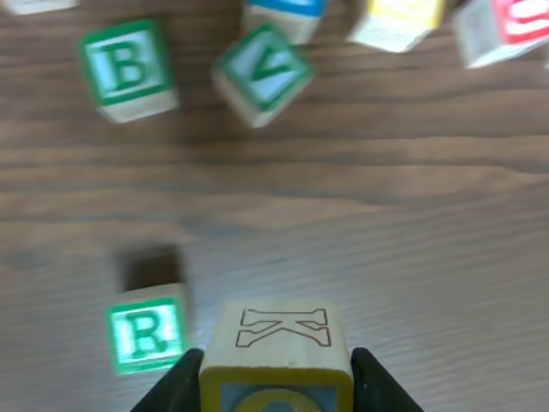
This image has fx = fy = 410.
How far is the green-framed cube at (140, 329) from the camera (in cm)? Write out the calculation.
Real size ≈ 3.1 cm
Edges: (108, 334), (184, 324)
Apparent size = sqrt((184 - 108)^2 + (334 - 324)^2) = 77 px
Distance = focal length * real size / apparent size = 410 * 3.1 / 77 = 16.5 cm
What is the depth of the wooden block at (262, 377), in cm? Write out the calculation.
Real size ≈ 2.9 cm
Edges: (200, 377), (352, 377)
Apparent size = 352 - 200 = 152 px
Distance = focal length * real size / apparent size = 410 * 2.9 / 152 = 7.8 cm
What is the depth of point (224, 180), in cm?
20.1
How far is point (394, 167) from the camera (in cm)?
21.1
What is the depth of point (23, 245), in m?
0.191
